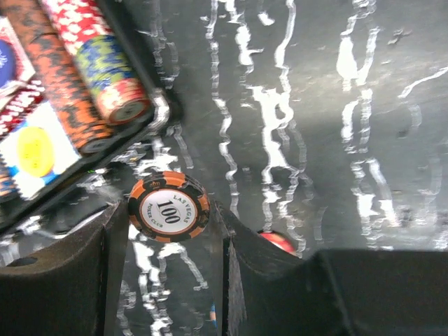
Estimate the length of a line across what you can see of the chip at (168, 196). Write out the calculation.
Real size ≈ 3.6 cm
Endpoints: (168, 171), (168, 241)
Size in the image = 241 − 171 = 70 px
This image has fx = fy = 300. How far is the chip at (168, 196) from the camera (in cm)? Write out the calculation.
Distance = focal length × real size / size in the image = 300 × 3.6 / 70 = 15.4 cm
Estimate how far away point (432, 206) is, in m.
0.20
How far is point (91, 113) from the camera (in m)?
0.25
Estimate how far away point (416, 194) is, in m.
0.20
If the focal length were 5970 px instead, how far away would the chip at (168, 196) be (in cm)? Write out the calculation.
Distance = focal length × real size / size in the image = 5970 × 3.6 / 70 = 307.0 cm
